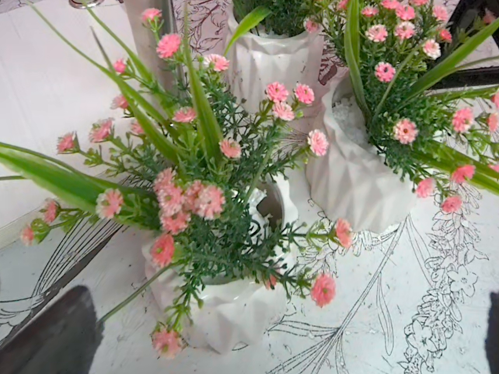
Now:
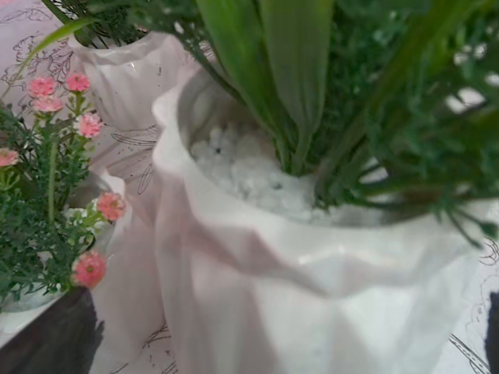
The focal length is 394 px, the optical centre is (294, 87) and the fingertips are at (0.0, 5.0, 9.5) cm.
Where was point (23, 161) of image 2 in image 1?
[242, 154]
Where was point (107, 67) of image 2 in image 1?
[259, 54]
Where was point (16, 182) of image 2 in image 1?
[228, 170]
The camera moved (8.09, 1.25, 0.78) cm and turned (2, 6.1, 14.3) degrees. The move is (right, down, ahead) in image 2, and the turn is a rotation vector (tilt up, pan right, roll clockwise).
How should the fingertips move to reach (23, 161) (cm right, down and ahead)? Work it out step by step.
In image 1: (242, 154)
Lens distortion: small
With the camera's turn undone = (242, 154) rotated by (-2, -6.1, -14.3) degrees = (219, 186)
Disparity in x = 219 − 23 = 196 px
Pixels from centre = 219 − 294 = -75 px
Depth = (focal length × move right − pixels from centre × move ahead) ÷ disparity = (394 × 8.09 − (-75) × 0.78) ÷ 196 = (3187.46 − (-58.5)) ÷ 196 = 3245.96 ÷ 196 = 16.6 cm
Right of the camera ≈ -11.4 cm
Down from the camera ≈ 2.9 cm
From the fingertips = (right, down, depth) − fingertips = (-11.4, 2.9, 16.6) − (0.0, 5.0, 9.5) = (-11.4, -2.1, 7.1) cm
Between the fingers? no
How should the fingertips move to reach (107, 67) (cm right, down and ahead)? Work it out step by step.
In image 1: (259, 54)
Lens distortion: small
With the camera's turn undone = (259, 54) rotated by (-2, -6.1, -14.3) degrees = (211, 82)
Disparity in x = 211 − 107 = 104 px
Pixels from centre = 211 − 294 = -83 px
Depth = (focal length × move right − pixels from centre × move ahead) ÷ disparity = (394 × 8.09 − (-83) × 0.78) ÷ 104 = (3187.46 − (-64.74)) ÷ 104 = 3252.2 ÷ 104 = 31.3 cm
Right of the camera = (x − centre x) × depth ÷ focal length = (107 − 294) × 31.3 ÷ 394 = -14.9 cm
Down from the camera = (y − centre y) × depth ÷ focal length = (67 − 87) × 31.3 ÷ 394 = -1.6 cm
From the fingertips = (right, down, depth) − fingertips = (-14.9, -1.6, 31.3) − (0.0, 5.0, 9.5) = (-14.9, -6.6, 21.8) cm
Between the fingers? no
